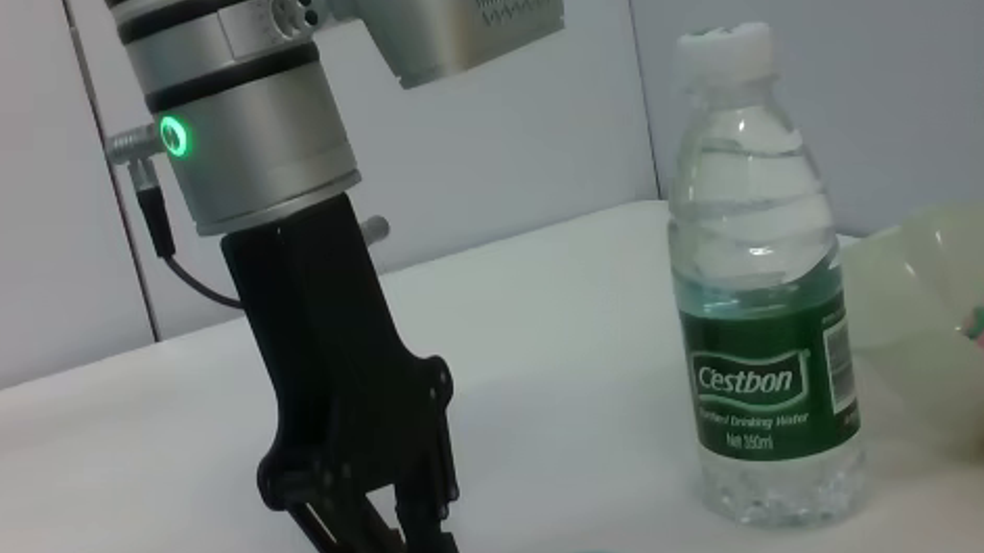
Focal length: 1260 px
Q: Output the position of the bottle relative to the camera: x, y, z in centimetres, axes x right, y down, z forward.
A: (8.1, 0.6, 42.8)
